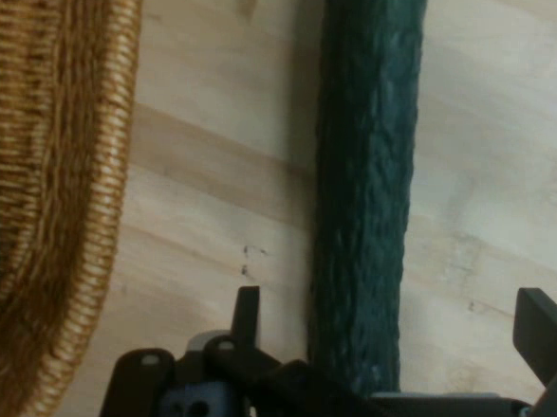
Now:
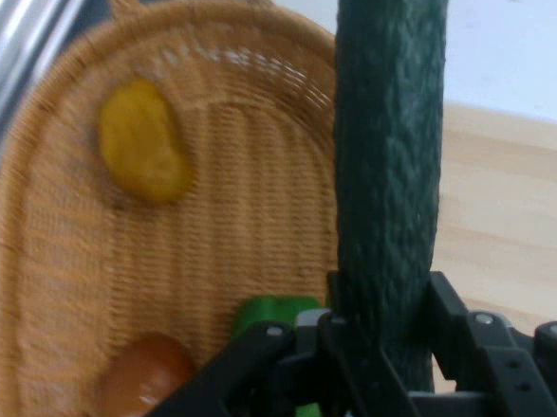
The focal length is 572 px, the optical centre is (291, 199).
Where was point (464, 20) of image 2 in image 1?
out of view
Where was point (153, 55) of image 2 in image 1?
out of view
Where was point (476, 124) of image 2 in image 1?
out of view
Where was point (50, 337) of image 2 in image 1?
out of view
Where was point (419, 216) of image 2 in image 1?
moved
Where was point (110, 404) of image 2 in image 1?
out of view
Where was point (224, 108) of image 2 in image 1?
out of view
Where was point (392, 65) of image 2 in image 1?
moved
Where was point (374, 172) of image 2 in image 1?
moved
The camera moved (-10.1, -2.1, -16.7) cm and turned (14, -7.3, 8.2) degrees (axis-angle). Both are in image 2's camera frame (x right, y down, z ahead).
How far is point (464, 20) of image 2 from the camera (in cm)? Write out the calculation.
In image 1: out of view, so can't triangulate
Depth by eye ≈ 46.1 cm
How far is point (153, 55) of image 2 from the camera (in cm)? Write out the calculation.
In image 1: out of view, so can't triangulate
Depth by eye ≈ 42.0 cm
